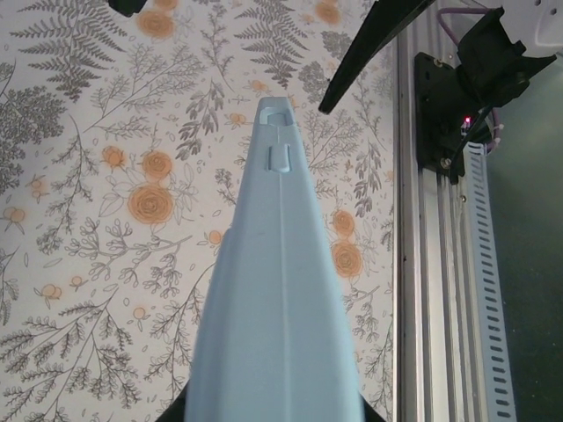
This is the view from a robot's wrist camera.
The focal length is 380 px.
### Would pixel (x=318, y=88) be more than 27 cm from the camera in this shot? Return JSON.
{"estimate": true}

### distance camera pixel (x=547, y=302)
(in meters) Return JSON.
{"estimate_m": 0.500}

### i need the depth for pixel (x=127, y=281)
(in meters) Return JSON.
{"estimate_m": 0.306}

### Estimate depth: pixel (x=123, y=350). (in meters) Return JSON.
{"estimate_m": 0.288}

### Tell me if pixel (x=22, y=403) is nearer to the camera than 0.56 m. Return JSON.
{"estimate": true}

